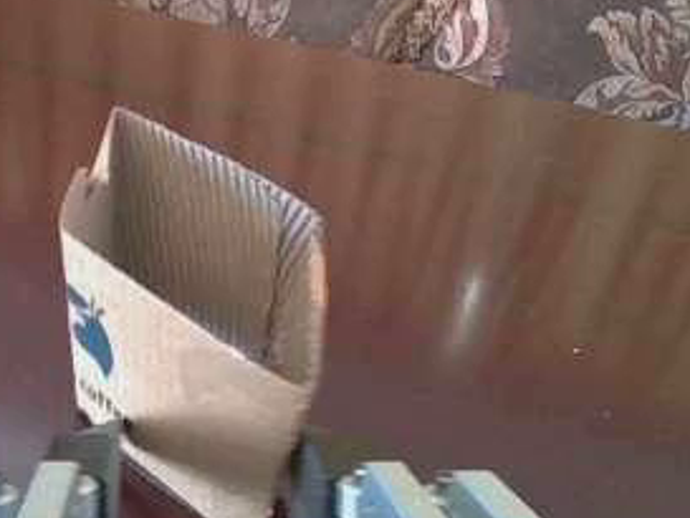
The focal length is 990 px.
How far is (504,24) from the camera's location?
1253mm

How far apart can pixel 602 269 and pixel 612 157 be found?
0.073 meters

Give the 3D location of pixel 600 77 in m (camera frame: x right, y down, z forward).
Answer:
(0.298, -0.219, 1.245)

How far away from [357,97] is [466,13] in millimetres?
931

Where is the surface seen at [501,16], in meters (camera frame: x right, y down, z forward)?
(0.186, -0.298, 1.252)

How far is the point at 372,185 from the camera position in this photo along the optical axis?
33.2cm

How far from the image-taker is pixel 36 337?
24.8cm

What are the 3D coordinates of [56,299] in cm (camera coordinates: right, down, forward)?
(-7.8, 1.1, 26.1)

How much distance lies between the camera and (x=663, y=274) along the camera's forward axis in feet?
1.042

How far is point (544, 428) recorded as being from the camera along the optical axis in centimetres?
25.4

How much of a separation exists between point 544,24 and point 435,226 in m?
0.985

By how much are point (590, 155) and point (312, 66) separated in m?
0.109

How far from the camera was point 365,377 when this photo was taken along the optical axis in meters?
0.258

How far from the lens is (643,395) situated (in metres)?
0.270

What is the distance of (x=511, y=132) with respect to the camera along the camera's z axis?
0.377 meters

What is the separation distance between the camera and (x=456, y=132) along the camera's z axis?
0.371 meters
